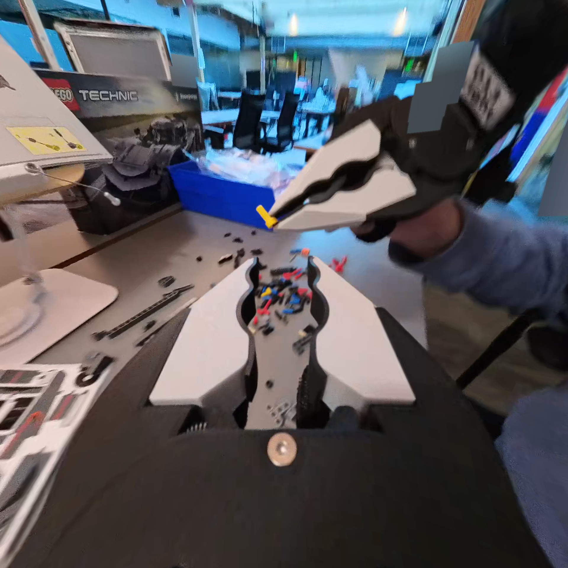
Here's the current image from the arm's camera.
depth from camera for the sticker sheet at (x=28, y=409)
(Unit: millimeters)

That's 230 mm.

depth from camera for point (x=185, y=350)
(Unit: millimeters)

That's 76 mm.

depth from camera for point (x=344, y=396)
(Unit: millimeters)

That's 65 mm.

depth from camera for the blue bin at (x=221, y=196)
(Unit: millimeters)

That's 548 mm.

